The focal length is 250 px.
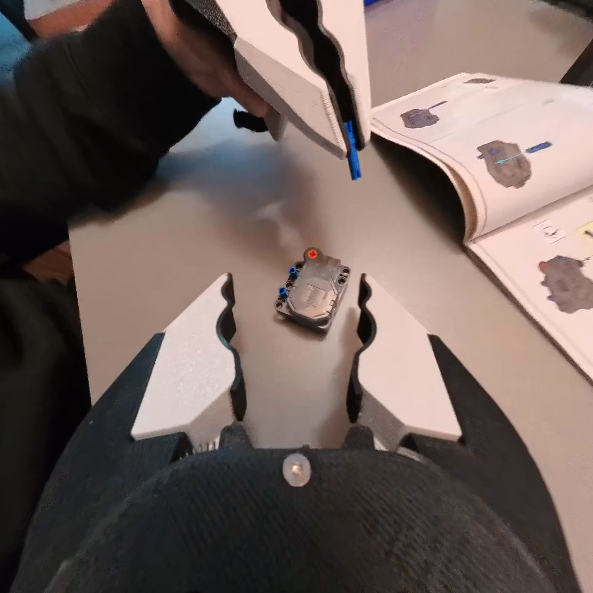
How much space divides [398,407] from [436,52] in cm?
39.1

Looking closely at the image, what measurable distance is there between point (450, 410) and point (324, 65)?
0.15 m

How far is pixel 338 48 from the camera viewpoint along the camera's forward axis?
10.4 centimetres

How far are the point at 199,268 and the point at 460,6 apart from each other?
45.0 centimetres

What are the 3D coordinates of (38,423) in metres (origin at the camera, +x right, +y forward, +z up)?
(-0.156, 0.151, -0.077)

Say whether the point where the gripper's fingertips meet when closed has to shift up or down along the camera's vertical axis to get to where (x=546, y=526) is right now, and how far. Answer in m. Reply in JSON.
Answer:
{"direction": "down", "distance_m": 0.057}

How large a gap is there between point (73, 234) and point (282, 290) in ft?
0.74

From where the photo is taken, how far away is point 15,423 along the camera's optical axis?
0.473ft

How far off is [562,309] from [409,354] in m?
0.15

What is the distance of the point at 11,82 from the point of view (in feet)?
0.65

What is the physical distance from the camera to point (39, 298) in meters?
0.20

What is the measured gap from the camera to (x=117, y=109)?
19.6 centimetres

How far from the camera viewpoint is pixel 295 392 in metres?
0.16

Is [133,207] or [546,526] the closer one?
[546,526]

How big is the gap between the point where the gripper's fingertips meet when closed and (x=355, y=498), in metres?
0.12

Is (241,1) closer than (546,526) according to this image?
No

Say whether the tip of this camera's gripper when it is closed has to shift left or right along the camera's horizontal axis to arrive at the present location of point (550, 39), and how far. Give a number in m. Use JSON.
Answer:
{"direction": "right", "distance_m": 0.265}

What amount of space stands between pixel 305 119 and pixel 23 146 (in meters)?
0.25

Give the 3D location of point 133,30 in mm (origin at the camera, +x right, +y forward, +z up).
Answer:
(-109, 166, 178)

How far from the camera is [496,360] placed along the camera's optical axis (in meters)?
0.15

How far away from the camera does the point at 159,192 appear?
0.820ft

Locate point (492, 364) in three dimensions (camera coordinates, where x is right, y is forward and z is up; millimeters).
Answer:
(119, 151, -41)

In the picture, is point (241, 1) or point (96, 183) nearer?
point (241, 1)

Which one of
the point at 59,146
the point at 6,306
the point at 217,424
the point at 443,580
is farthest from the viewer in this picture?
the point at 59,146

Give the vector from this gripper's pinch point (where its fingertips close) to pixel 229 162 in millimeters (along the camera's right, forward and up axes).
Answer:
(-68, 100, 122)

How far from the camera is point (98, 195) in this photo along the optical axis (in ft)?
0.76

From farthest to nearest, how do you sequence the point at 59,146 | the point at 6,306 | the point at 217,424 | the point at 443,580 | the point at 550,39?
the point at 550,39
the point at 59,146
the point at 6,306
the point at 217,424
the point at 443,580
